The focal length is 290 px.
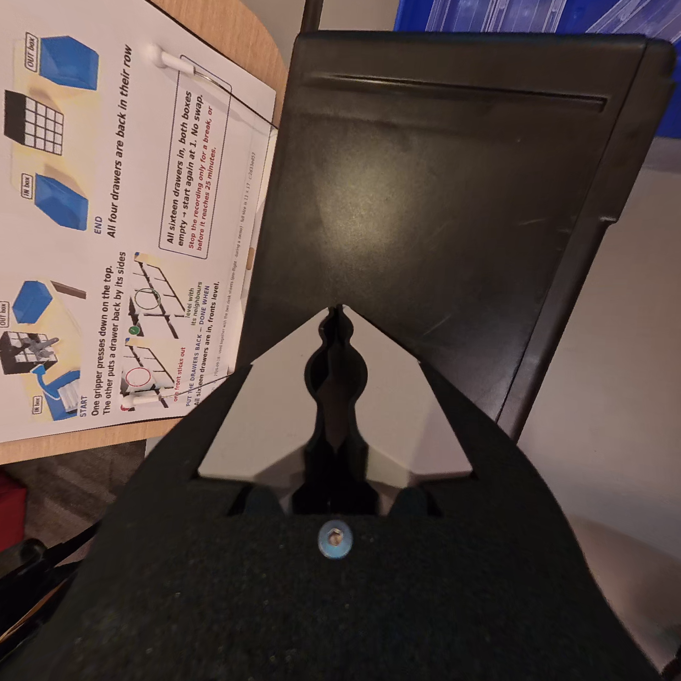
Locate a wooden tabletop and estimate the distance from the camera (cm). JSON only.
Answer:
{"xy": [265, 48], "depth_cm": 22.0}

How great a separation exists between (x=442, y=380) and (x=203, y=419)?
0.071 m

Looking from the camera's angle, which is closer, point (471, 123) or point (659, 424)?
point (471, 123)

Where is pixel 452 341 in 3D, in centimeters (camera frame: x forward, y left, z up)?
(13.9, -5.5, 0.0)

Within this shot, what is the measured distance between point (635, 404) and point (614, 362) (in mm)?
50

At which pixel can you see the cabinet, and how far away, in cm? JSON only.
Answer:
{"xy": [442, 184], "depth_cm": 13.2}

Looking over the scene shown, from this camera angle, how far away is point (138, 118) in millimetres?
184

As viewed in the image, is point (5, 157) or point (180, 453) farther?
point (5, 157)

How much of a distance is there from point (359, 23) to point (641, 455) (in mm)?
569

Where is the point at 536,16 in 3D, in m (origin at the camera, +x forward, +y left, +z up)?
(0.273, -0.188, 0.310)

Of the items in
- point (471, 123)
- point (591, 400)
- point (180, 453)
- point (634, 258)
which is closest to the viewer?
point (180, 453)

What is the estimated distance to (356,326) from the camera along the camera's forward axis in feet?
0.383

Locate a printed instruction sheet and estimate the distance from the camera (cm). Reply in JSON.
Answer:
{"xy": [121, 221], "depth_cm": 19.3}

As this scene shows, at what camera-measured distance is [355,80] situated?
137 mm

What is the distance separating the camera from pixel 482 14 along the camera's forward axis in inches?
11.26

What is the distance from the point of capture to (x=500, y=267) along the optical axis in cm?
13.0

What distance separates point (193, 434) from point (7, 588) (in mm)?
1424

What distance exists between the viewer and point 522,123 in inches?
4.75

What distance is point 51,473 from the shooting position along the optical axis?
1.609 m

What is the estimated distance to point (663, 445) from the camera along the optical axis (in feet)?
0.986
